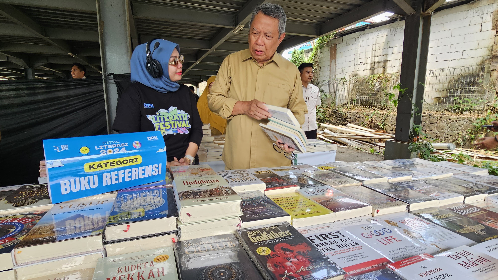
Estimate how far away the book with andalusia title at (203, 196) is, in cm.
79.8
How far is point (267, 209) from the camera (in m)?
0.903
